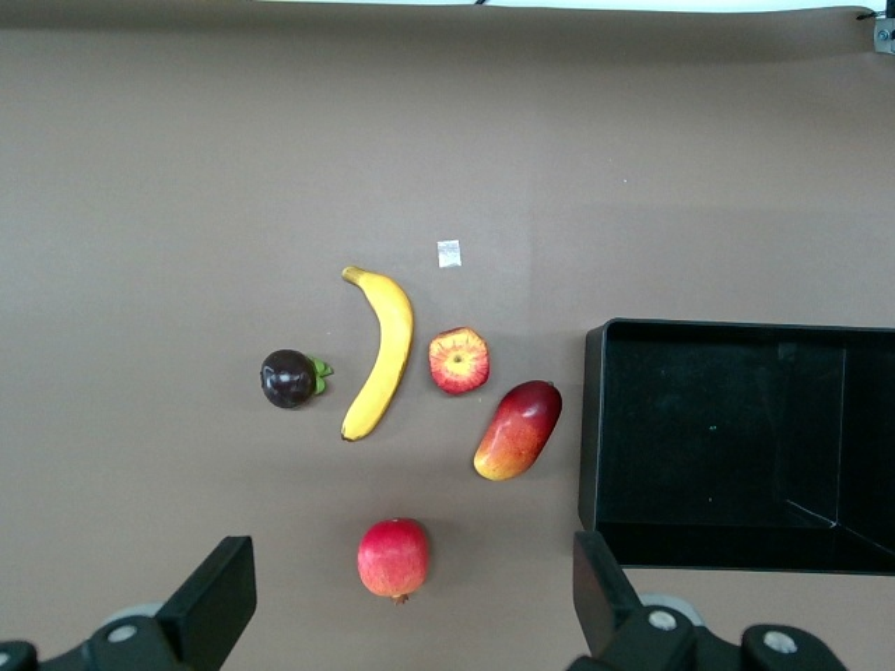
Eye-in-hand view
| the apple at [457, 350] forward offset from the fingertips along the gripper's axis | 393 mm. |
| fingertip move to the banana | 60 mm to the left, 73 mm up, 426 mm forward. |
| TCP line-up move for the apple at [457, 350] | 16 mm to the right, 19 mm up. |
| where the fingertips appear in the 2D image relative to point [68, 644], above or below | Above. |
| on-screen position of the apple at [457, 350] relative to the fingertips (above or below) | Above. |
